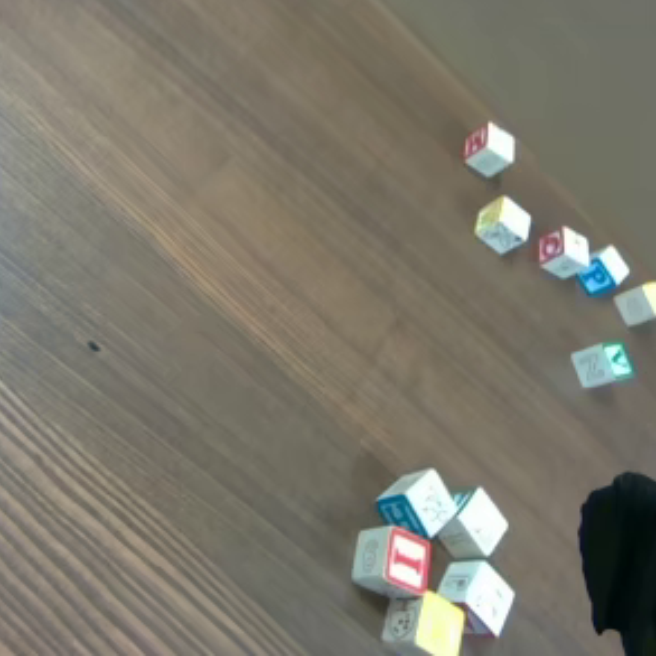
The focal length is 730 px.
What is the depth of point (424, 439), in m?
0.479
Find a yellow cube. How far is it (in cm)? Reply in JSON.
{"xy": [424, 623], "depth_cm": 39.1}
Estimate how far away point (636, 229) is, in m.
0.700
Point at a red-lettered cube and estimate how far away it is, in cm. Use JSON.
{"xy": [395, 551], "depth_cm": 39.8}
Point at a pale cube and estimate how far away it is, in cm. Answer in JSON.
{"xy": [415, 502], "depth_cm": 41.8}
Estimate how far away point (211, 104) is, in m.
0.510
